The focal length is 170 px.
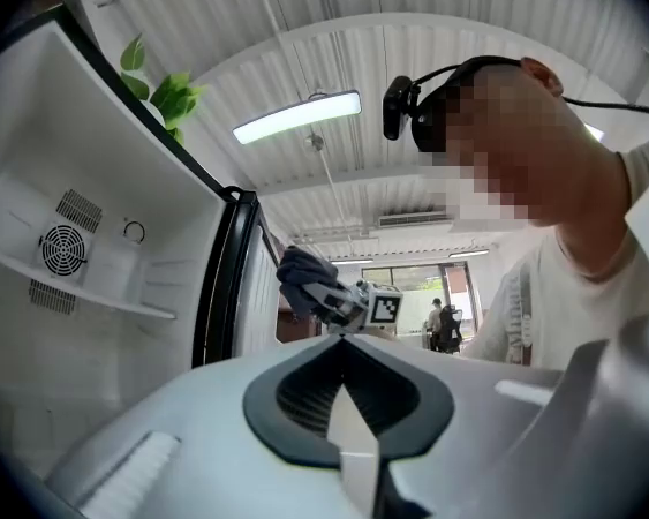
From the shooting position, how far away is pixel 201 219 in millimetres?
263

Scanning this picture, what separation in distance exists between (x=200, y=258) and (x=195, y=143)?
2.289 meters

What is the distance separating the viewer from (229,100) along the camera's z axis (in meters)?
1.325

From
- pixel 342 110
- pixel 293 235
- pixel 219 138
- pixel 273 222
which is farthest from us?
pixel 293 235

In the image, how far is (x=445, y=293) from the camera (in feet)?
12.927

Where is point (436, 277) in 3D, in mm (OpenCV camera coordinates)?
(2949, 506, 4114)

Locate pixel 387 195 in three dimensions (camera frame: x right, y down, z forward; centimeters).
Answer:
(105.2, -106.8, 268.6)

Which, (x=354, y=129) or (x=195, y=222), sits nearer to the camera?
(x=195, y=222)

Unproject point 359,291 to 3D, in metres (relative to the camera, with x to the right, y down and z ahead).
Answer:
(0.066, 0.062, 0.330)

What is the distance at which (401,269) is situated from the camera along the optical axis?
4.467 m

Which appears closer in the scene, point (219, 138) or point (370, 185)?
point (219, 138)

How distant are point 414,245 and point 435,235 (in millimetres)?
723

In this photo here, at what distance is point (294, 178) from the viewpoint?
8.282 ft

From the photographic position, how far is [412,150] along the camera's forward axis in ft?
6.055

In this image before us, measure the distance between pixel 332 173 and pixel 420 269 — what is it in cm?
348.5

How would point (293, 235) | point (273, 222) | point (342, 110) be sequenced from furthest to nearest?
1. point (293, 235)
2. point (273, 222)
3. point (342, 110)

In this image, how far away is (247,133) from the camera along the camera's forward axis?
1.352 metres

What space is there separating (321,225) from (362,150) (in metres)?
2.018

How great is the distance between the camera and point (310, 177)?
2.484m

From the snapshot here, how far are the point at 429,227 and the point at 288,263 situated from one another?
342.1 cm

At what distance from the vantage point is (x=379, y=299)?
29.9 cm

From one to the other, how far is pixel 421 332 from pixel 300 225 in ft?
12.303

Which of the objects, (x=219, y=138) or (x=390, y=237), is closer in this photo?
(x=219, y=138)
